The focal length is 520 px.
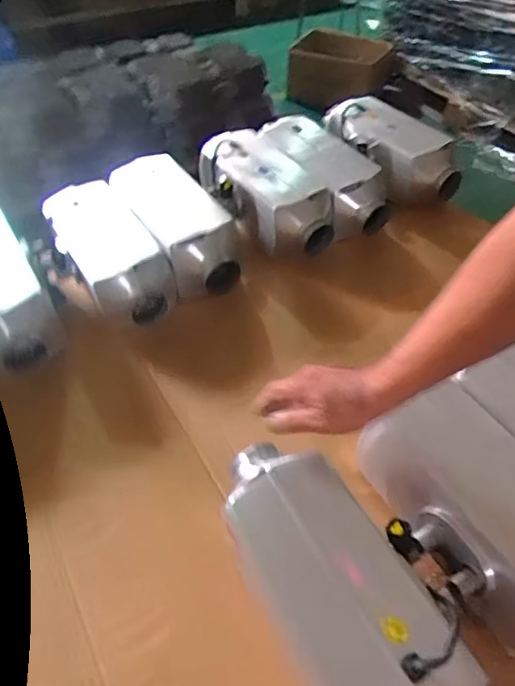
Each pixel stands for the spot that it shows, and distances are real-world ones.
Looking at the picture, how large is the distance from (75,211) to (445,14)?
177.0 centimetres

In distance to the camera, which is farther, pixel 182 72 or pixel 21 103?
pixel 182 72

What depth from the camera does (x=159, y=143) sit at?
64.43 inches

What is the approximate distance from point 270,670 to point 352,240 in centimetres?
80.7

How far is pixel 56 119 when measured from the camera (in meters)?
1.444

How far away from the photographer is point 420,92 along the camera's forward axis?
7.426 feet

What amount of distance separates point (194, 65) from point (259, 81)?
0.236m

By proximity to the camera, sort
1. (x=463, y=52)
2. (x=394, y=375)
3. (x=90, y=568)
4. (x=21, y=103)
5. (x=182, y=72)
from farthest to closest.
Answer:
(x=463, y=52)
(x=182, y=72)
(x=21, y=103)
(x=90, y=568)
(x=394, y=375)

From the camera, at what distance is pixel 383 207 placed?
41.41 inches

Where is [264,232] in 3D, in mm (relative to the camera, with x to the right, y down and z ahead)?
(14, -218, 1019)

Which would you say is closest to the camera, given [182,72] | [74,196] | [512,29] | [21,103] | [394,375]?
[394,375]

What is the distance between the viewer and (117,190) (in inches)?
41.72

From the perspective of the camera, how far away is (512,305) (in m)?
0.382

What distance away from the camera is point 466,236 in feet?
3.921

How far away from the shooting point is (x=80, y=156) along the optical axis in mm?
1598

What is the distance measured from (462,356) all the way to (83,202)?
0.853 meters

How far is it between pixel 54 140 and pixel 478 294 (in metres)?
1.455

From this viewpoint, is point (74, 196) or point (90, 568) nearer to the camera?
point (90, 568)

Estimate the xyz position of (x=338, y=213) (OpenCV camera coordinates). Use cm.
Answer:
(16.3, -26.1, 103.8)

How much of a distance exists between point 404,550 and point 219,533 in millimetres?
246

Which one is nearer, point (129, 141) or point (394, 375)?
point (394, 375)

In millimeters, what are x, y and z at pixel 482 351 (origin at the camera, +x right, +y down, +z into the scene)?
(187, 7, 428)

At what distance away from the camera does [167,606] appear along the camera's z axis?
0.625 metres
